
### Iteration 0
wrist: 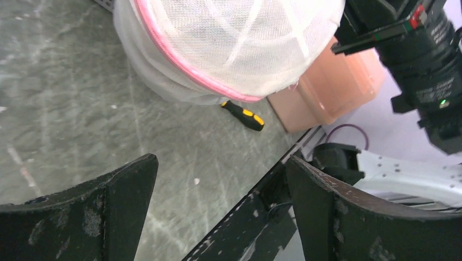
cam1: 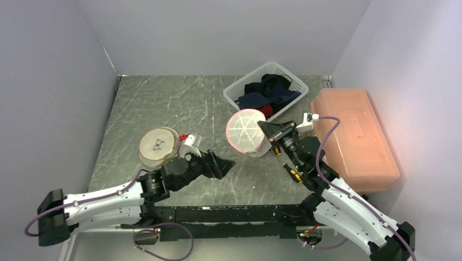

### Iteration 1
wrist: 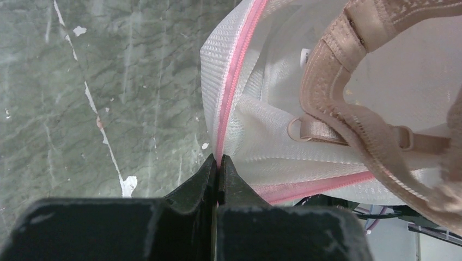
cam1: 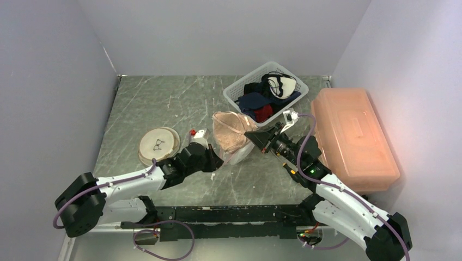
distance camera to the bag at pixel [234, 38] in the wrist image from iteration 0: 6.2in
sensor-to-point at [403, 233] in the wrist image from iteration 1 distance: 24.3in
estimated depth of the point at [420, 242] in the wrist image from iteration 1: 28.2in
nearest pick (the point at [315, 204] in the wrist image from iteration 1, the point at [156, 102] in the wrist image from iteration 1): The point at [156, 102] in the wrist image from iteration 1
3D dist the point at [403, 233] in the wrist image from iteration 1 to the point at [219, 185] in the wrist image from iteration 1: 29.1in
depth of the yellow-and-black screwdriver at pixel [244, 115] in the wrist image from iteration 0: 18.3in
